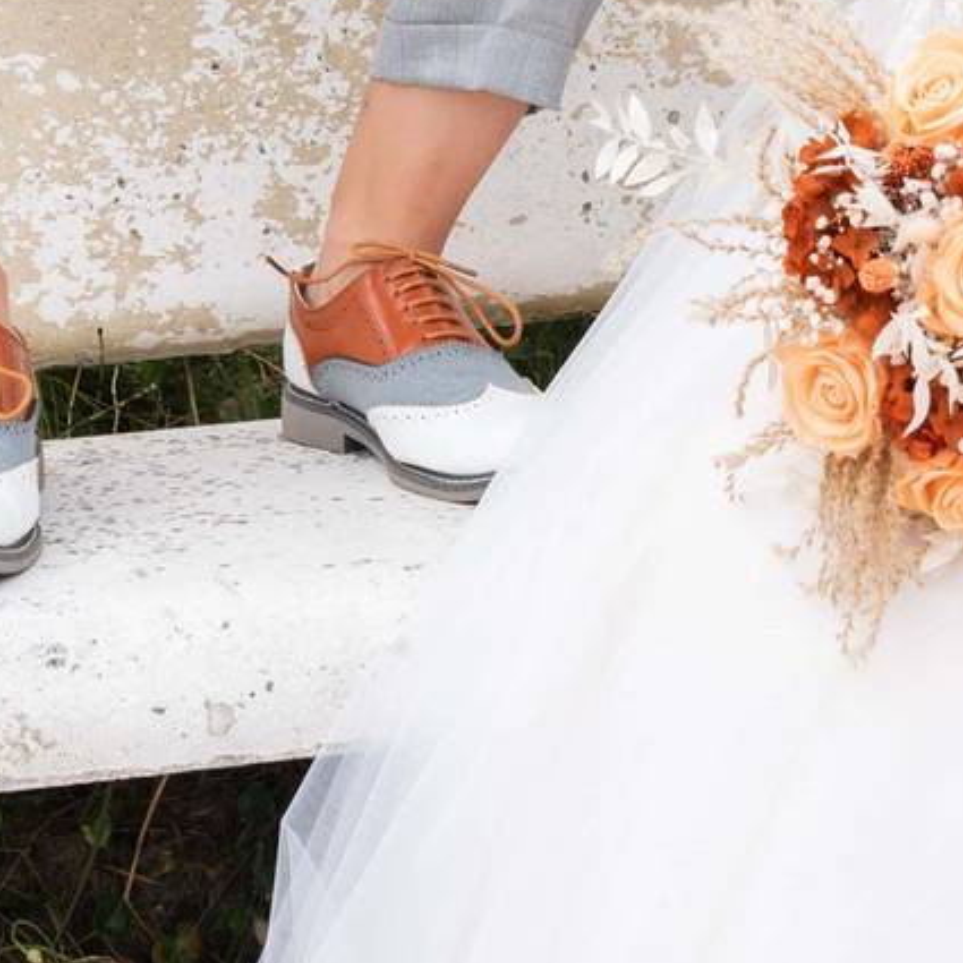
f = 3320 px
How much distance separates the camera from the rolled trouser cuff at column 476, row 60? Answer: 231.5 cm
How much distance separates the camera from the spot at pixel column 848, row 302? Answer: 172.4 cm
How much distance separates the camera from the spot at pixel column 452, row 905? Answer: 187.6 cm
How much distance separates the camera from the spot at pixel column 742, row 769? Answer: 178.6 cm
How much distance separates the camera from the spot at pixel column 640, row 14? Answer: 275.7 cm
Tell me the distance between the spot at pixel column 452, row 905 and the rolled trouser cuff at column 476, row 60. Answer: 68.6 cm
